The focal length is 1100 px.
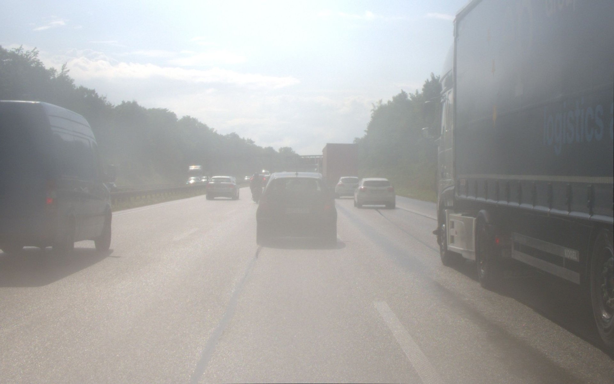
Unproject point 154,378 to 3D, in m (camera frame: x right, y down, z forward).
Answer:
(-1.14, 1.43, 8.29)

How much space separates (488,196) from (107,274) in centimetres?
600

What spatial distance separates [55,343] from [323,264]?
9.24 metres

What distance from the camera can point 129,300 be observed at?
13306 millimetres

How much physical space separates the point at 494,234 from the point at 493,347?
4.43 meters

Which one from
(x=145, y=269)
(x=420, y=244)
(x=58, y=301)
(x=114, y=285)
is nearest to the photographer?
(x=58, y=301)

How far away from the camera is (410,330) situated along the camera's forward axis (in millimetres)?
11042

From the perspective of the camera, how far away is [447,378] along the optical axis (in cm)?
827

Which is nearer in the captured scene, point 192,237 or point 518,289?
point 518,289

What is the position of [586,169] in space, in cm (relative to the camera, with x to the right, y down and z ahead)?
(250, -17, 972)

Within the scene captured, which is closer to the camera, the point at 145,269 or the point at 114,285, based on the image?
the point at 114,285

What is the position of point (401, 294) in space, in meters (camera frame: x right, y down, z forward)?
(1.24, 1.36, 14.10)

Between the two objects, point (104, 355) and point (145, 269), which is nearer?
point (104, 355)

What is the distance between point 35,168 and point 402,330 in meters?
7.29

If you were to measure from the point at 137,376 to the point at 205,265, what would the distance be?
10074 millimetres

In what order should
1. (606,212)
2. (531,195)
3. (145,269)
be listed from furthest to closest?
(145,269) → (531,195) → (606,212)

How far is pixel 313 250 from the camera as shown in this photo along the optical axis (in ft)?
72.8

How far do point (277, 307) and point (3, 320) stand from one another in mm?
3098

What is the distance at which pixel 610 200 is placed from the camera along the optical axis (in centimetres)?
883

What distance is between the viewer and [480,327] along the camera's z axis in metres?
11.4

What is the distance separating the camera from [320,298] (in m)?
14.0

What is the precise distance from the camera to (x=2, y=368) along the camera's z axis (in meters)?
8.75

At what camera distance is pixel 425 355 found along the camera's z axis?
9389 mm
